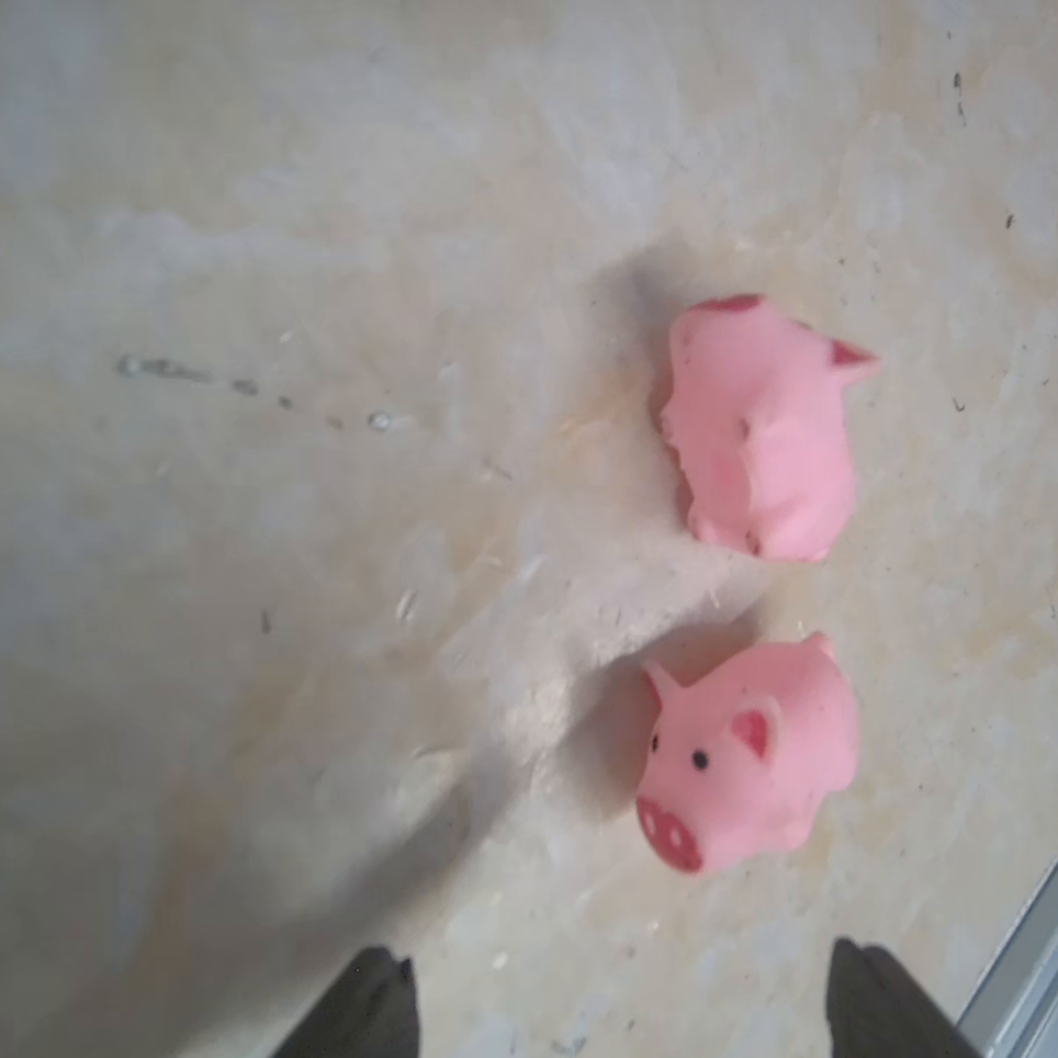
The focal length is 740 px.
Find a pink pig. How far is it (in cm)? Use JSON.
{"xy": [755, 745], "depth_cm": 11.8}
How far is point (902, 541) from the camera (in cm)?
17.8
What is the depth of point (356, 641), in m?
0.11
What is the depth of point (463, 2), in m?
0.11
